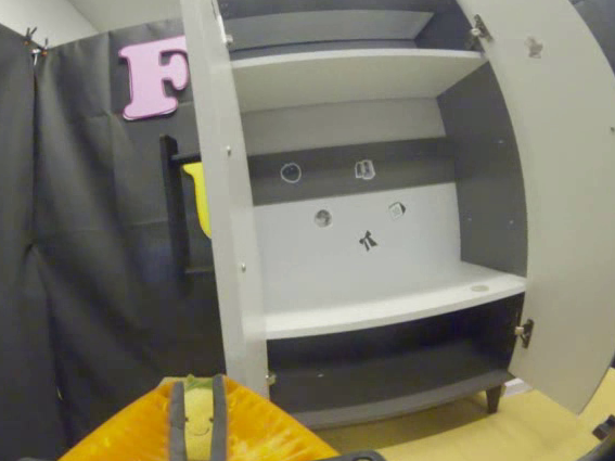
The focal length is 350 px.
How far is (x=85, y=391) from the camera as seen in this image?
0.757 metres

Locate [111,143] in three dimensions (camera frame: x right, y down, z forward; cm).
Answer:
(-48.4, -25.2, 74.5)

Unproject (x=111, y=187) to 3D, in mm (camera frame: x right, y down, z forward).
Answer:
(-480, -122, 750)

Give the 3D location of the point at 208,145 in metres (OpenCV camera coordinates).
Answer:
(-0.049, -0.049, 0.166)

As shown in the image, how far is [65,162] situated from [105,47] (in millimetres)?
404

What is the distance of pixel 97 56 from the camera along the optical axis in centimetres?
72.4

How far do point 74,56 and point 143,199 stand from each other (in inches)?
21.73

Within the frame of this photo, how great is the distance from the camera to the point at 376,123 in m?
0.715

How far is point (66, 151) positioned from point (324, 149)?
0.661 m

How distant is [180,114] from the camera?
767 mm

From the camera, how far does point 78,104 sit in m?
0.728

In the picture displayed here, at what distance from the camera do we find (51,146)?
71.5cm

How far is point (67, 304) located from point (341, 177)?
2.559ft

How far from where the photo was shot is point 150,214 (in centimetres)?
76.9

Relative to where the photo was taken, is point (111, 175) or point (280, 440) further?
point (111, 175)

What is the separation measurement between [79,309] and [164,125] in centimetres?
60.3

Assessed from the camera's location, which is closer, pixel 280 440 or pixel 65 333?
pixel 280 440

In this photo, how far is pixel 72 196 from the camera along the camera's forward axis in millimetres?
733

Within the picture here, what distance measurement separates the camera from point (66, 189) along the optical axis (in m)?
0.730

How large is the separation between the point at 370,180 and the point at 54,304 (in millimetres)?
877
